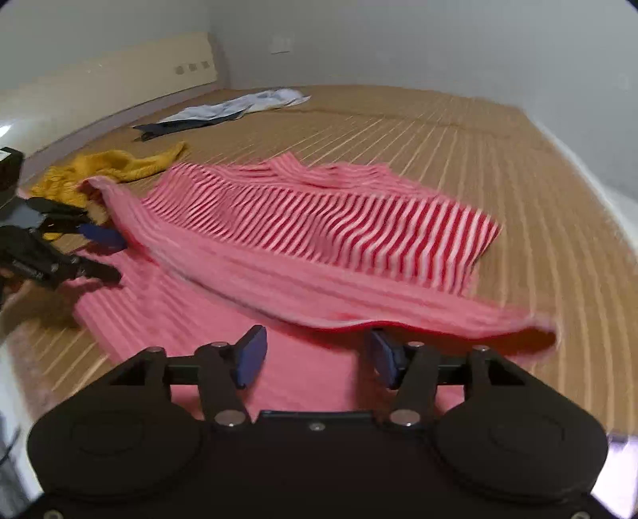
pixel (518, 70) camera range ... 40.8 in.
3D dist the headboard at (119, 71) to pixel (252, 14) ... 38.5 in.
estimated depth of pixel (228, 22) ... 62.8 in.
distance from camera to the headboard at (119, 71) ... 48.3 in.
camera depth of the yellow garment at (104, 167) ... 20.2 in.
